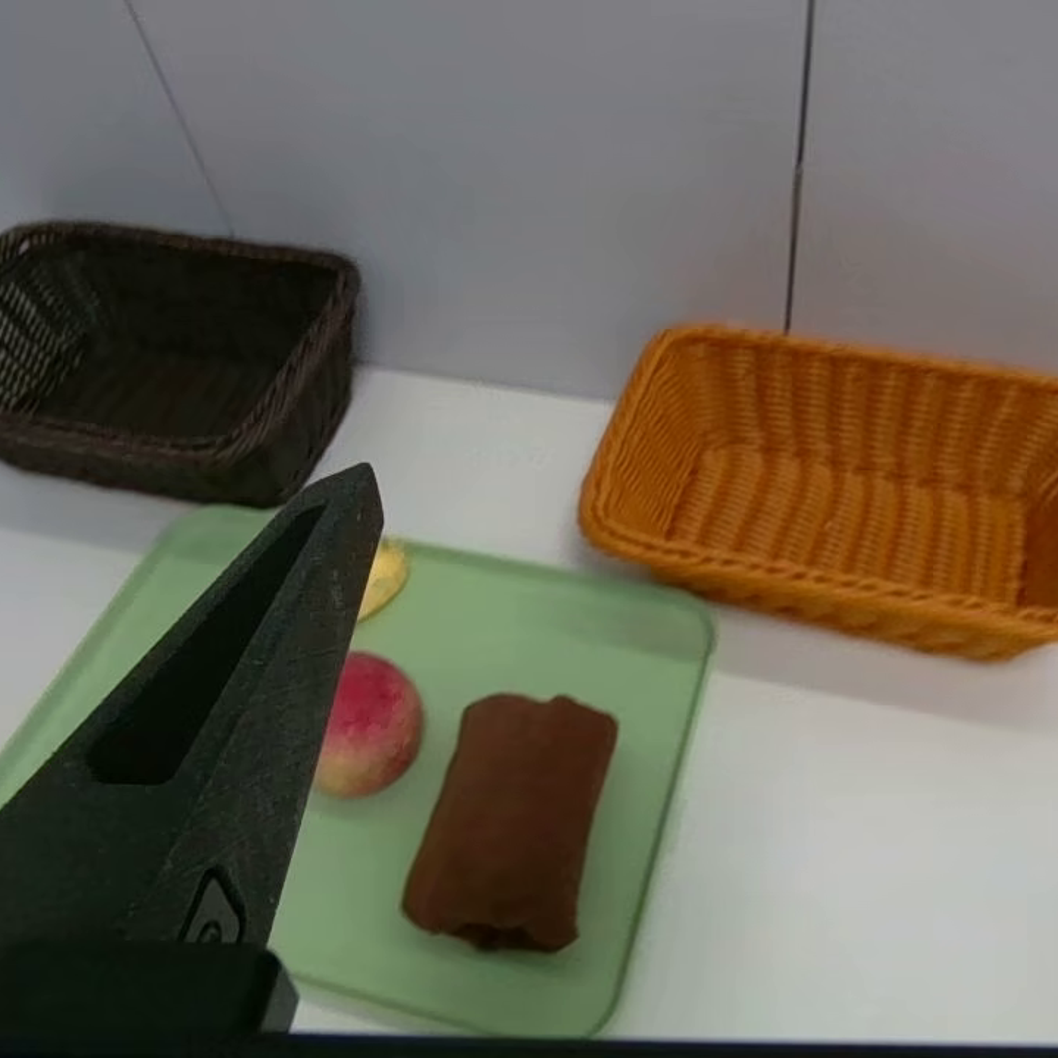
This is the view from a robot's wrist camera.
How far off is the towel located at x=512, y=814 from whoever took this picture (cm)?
The depth is 45.5 cm.
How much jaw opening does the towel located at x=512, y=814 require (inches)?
I'd put it at 3.0 in.
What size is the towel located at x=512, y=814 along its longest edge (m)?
Best guess, 0.121 m.
